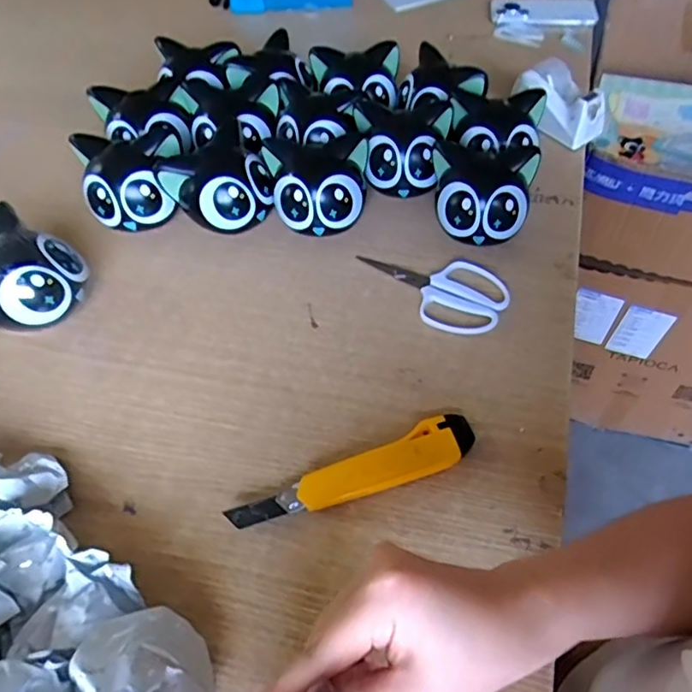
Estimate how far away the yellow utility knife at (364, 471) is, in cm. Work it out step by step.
Opposite edges: (237, 529), (468, 422)
Real size across the view ≈ 19.2 cm
Apparent size = √((468 - 237)² + (529 - 422)²) = 255 px
Focal length ≈ 560 px
Depth = focal length × real size / apparent size = 560 × 19.2 / 255 = 42.2 cm
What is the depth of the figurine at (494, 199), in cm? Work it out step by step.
Opposite edges: (436, 154), (541, 154)
Real size across the view ≈ 10.5 cm
Apparent size = 541 - 436 = 105 px
Depth = focal length × real size / apparent size = 560 × 10.5 / 105 = 56.0 cm
